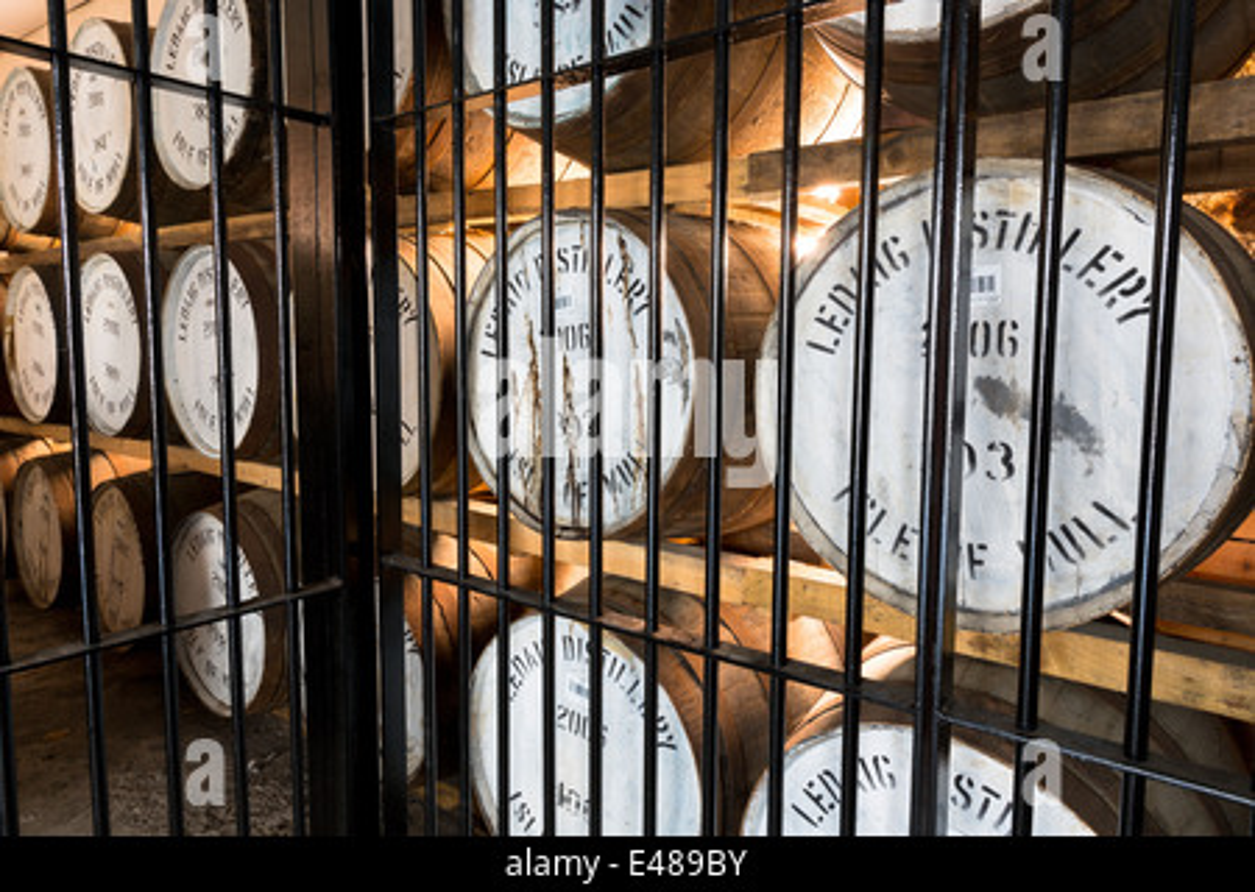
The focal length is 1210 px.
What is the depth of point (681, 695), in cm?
190.5
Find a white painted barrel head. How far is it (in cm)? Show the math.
Position in the image: (896, 790)
Edge pixels: (757, 784), (1091, 829)
Apparent span = √((1091 − 757)² + (829 − 784)²) = 337 px
Real span ≈ 47.2 cm
Distance from the camera = focal length × real span / apparent span = 1210 × 47.2 / 337 = 169.5 cm
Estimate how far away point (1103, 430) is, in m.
1.453
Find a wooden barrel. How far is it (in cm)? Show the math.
Position in the image: (628, 714)
Edge pixels: (472, 754), (840, 664)
Apparent span = √((840 − 472)² + (754 − 664)²) = 379 px
Real span ≈ 62.0 cm
Distance from the camera = focal length × real span / apparent span = 1210 × 62.0 / 379 = 197.9 cm
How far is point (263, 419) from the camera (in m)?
2.455
